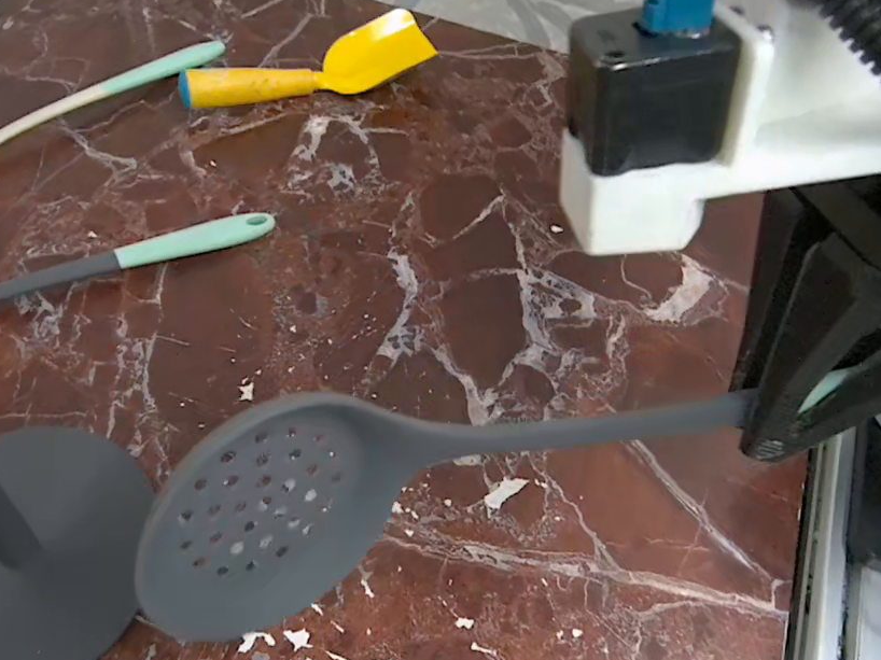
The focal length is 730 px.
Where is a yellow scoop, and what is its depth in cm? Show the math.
Pixel: (377, 52)
Endpoints: (189, 106), (426, 36)
Size in the image = √((426 - 189)² + (106 - 36)²) = 247 px
True size ≈ 19.7 cm
Distance from the camera = focal length × true size / size in the image = 730 × 19.7 / 247 = 58.2 cm
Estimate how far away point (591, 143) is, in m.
0.167
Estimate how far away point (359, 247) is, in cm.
49.3
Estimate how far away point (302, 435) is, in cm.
24.4
